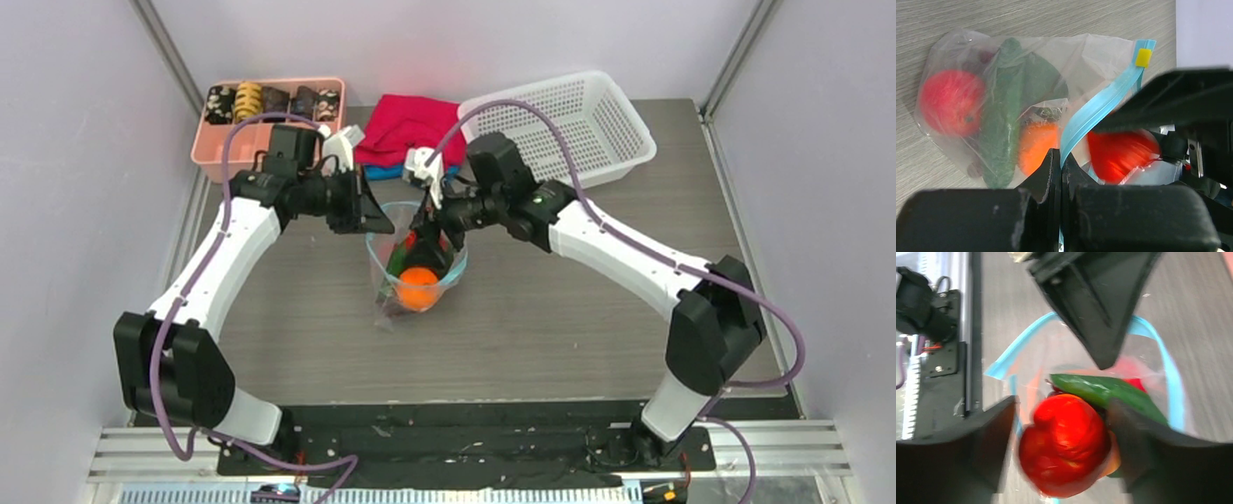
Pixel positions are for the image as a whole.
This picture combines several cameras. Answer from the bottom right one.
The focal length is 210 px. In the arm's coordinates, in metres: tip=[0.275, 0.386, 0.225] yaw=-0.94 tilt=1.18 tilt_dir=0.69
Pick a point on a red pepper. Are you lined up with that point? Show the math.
Red pepper: pixel (1065, 447)
Spot straight below the gripper: (1061, 402)
Error right in the image ≈ 0.006 m
Error up in the image ≈ -0.031 m
Image right, in the arm's axes = (cos(yaw), sin(yaw)) = (cos(-0.94), sin(-0.94)) = (0.590, -0.808)
Image up, in the arm's axes = (-sin(yaw), cos(yaw)) = (0.808, 0.590)
Move = error right × image right + error up × image up = 0.006 × (0.590, -0.808) + (-0.031) × (0.808, 0.590) = (-0.022, -0.023) m
Target = tip + move = (0.275, 0.386) + (-0.022, -0.023) = (0.253, 0.363) m
Distance to move = √((-0.022)² + (-0.023)²) = 0.032 m
Lined up (within 0.02 m)? 0.032 ≥ 0.02, so no
